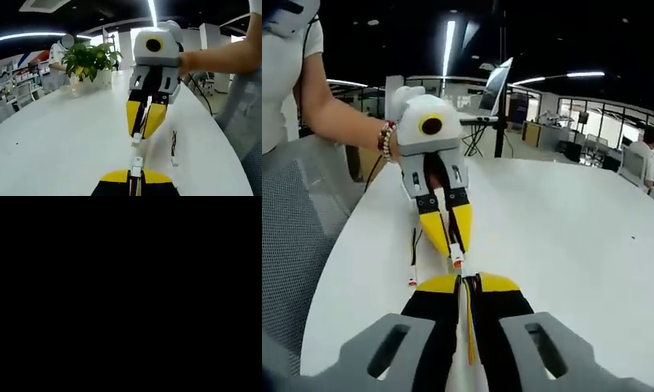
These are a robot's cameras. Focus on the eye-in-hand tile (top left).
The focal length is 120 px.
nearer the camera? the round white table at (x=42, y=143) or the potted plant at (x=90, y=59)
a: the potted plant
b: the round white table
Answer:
b: the round white table
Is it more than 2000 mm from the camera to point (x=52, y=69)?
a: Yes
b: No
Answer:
b: No
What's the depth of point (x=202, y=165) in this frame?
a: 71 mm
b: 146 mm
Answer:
b: 146 mm
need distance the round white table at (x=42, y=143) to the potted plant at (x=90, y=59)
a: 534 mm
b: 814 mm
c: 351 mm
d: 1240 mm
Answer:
a: 534 mm
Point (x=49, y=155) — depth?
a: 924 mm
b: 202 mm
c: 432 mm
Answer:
b: 202 mm
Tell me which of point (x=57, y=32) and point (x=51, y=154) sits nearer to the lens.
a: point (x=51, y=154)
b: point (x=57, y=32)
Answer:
a: point (x=51, y=154)
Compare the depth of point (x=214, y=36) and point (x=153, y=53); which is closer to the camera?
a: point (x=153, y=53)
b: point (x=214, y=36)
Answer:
a: point (x=153, y=53)
